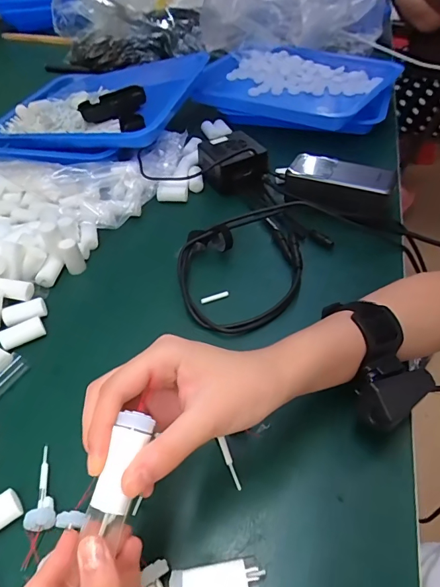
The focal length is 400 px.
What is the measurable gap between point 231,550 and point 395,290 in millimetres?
250

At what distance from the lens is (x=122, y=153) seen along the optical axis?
0.62 meters

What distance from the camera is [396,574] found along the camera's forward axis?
0.26 metres

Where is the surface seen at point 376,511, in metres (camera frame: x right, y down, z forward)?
(0.109, 0.152, 0.278)

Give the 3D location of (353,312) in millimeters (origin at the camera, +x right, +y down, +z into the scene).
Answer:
(103, 15, 312)

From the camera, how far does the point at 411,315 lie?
0.35 metres

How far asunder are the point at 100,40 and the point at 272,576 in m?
1.06

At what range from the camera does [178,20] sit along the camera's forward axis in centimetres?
99.0

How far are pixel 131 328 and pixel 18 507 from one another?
0.766 ft

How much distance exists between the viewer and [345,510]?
285mm

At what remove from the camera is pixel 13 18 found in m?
1.28

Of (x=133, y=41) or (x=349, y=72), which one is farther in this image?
(x=133, y=41)

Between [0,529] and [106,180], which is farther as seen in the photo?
[106,180]

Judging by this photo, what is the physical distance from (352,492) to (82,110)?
66.5 cm

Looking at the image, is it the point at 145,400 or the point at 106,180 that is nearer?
the point at 145,400

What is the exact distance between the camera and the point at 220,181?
21.45 inches

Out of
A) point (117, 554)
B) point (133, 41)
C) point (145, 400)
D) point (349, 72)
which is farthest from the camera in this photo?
point (133, 41)

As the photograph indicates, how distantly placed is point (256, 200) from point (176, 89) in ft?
1.24

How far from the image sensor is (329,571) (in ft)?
0.86

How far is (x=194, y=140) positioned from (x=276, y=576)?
23.08 inches

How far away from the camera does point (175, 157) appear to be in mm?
587

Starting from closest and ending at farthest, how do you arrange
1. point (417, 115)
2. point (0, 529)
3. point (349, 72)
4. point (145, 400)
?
point (145, 400) → point (0, 529) → point (349, 72) → point (417, 115)

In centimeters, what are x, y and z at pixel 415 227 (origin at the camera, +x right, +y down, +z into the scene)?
(102.5, -34.9, 213.1)
